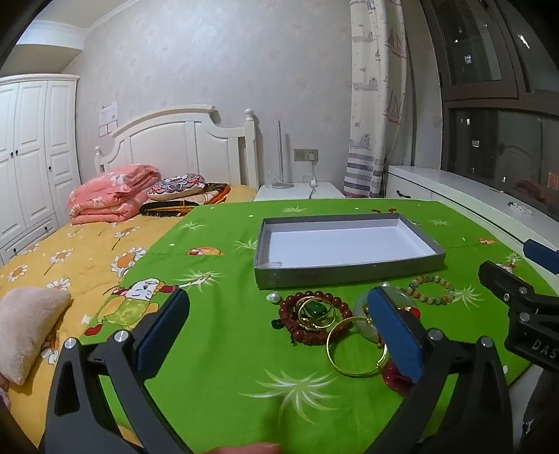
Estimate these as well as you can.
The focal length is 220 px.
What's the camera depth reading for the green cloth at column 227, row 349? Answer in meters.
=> Approximately 0.19 m.
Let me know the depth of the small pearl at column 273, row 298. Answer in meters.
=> Close to 0.25 m.
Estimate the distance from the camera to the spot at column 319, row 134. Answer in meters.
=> 1.43 m or so.
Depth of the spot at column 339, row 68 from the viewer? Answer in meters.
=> 1.21 m or so.
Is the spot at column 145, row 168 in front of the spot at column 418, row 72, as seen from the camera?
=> no
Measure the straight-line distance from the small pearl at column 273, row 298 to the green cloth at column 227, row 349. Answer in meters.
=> I get 0.09 m.
